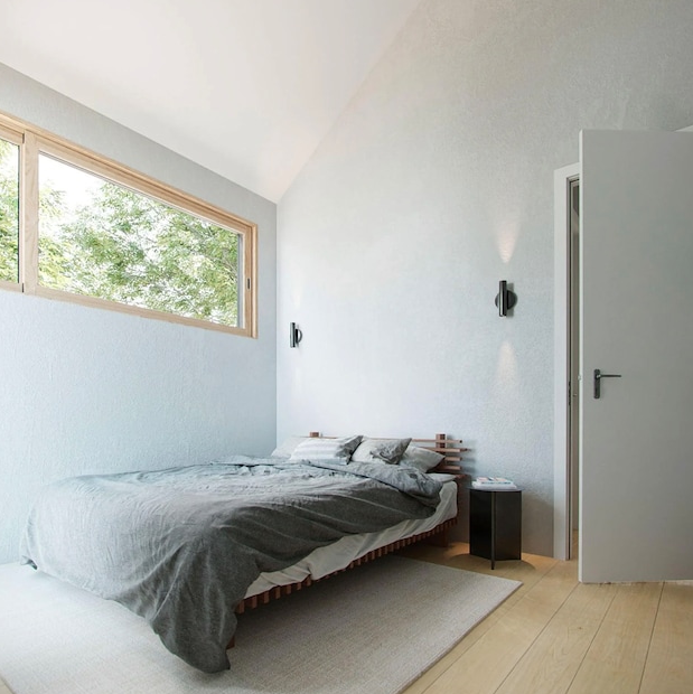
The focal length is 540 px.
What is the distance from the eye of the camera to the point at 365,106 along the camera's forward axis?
443 centimetres

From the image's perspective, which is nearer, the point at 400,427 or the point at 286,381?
the point at 400,427

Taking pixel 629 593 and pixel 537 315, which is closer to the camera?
pixel 629 593

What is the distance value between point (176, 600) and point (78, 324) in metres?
2.19

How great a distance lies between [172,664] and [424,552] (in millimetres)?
1822

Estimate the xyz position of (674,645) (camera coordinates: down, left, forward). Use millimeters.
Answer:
(1125, -1237, 2039)

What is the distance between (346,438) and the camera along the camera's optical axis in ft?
12.6

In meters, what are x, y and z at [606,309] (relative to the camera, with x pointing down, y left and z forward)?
(-0.19, -1.34, 2.81)

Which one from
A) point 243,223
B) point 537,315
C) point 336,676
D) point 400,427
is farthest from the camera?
point 243,223

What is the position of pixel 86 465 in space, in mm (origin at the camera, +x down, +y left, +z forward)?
(744, 1634, 3397)

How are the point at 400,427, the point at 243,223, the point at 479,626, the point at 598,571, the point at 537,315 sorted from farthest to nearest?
1. the point at 243,223
2. the point at 400,427
3. the point at 537,315
4. the point at 598,571
5. the point at 479,626

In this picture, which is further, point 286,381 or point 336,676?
point 286,381

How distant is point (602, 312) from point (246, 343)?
2873 millimetres

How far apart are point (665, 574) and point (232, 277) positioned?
3717 mm

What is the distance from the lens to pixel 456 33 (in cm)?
389

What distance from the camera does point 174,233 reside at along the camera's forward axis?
421 centimetres

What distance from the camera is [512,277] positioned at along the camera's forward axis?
139 inches

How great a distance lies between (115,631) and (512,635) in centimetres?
159

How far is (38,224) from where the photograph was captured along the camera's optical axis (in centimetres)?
332

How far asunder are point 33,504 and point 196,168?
8.90ft

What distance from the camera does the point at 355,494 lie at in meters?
2.65

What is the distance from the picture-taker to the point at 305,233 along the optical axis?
4821 mm

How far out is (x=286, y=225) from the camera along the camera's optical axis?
5.00 metres
